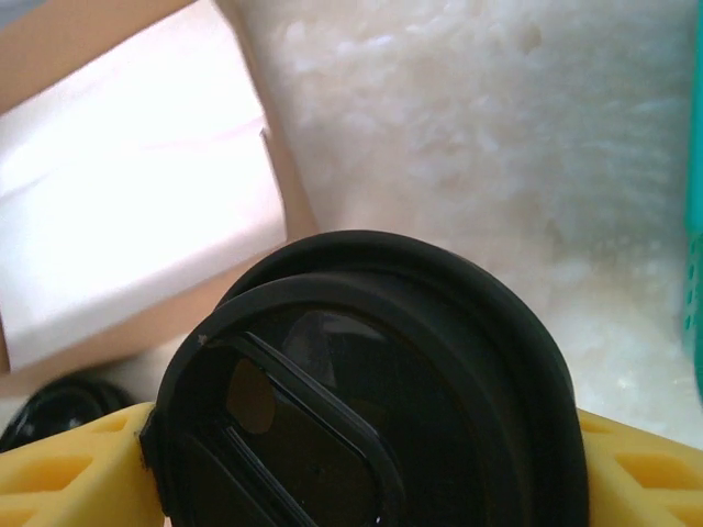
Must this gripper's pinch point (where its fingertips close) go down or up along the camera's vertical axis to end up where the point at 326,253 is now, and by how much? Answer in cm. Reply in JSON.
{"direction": "up", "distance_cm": 3.8}

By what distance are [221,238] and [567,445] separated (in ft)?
0.680

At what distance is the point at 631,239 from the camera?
0.660ft

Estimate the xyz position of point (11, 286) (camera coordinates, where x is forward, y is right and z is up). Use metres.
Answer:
(0.264, -0.211, -0.011)

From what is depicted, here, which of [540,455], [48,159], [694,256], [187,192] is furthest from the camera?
[48,159]

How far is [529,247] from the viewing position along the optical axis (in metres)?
0.212

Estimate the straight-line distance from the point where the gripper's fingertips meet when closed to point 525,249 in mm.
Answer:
153

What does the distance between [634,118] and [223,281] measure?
0.214 metres

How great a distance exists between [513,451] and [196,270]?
0.210 m

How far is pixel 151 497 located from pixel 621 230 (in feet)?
0.705

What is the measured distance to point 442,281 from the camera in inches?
3.01

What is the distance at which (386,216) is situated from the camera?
0.770ft

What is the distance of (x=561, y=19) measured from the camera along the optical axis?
0.232 metres

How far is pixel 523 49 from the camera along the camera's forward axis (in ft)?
0.769

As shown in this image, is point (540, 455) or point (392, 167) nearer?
point (540, 455)

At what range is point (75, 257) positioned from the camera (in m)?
0.260

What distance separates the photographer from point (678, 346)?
18.7cm

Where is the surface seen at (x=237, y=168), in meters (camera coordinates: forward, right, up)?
(0.245, -0.065, 0.057)

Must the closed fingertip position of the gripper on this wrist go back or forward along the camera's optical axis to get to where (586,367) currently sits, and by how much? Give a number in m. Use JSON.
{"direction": "forward", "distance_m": 0.102}

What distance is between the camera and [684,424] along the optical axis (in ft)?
0.594

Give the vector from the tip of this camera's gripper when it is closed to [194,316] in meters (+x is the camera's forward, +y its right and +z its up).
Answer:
(0.135, -0.083, 0.010)

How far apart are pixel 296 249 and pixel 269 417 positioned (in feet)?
0.105

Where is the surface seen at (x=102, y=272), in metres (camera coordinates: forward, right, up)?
(0.253, -0.147, -0.003)

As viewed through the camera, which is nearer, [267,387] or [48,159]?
[267,387]

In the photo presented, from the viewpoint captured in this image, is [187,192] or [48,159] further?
[48,159]

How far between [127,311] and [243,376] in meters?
0.194

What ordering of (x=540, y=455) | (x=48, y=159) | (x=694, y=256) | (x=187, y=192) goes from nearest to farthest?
(x=540, y=455) → (x=694, y=256) → (x=187, y=192) → (x=48, y=159)
